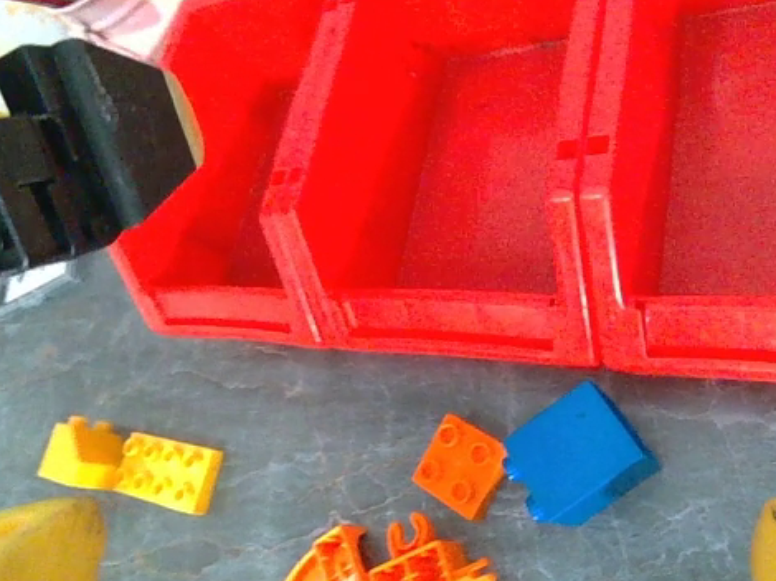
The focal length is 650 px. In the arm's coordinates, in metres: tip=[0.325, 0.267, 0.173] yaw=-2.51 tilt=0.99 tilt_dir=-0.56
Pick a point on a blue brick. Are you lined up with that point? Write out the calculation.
Blue brick: at (577, 456)
Going straight down, the gripper lands at: (657, 562)
Gap right in the picture ≈ -0.015 m
Gap up in the picture ≈ 0.032 m
Picture right, in the arm's axes = (cos(yaw), sin(yaw)) = (cos(-2.51), sin(-2.51)) = (-0.807, -0.590)
Picture up, in the arm's axes = (-sin(yaw), cos(yaw)) = (0.590, -0.807)
Move = gap right × picture right + gap up × picture up = -0.015 × (-0.807, -0.590) + 0.032 × (0.590, -0.807) = (0.031, -0.017) m
New position = tip + move = (0.325, 0.267) + (0.031, -0.017) = (0.356, 0.250) m
Length of the move = √(0.031² + (-0.017)²) = 0.035 m
Lined up (within 0.02 m)? 0.035 ≥ 0.02, so no
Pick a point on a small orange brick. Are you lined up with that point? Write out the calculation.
Small orange brick: at (459, 469)
Going straight down, the gripper lands at: (657, 562)
Gap right in the picture ≈ -0.068 m
Gap up in the picture ≈ 0.035 m
Picture right, in the arm's axes = (cos(yaw), sin(yaw)) = (cos(-2.51), sin(-2.51)) = (-0.807, -0.590)
Picture up, in the arm's axes = (-sin(yaw), cos(yaw)) = (0.590, -0.807)
Move = gap right × picture right + gap up × picture up = -0.068 × (-0.807, -0.590) + 0.035 × (0.590, -0.807) = (0.076, 0.012) m
New position = tip + move = (0.325, 0.267) + (0.076, 0.012) = (0.401, 0.279) m
Length of the move = √(0.076² + 0.012²) = 0.077 m
Lined up (within 0.02 m)? 0.077 ≥ 0.02, so no
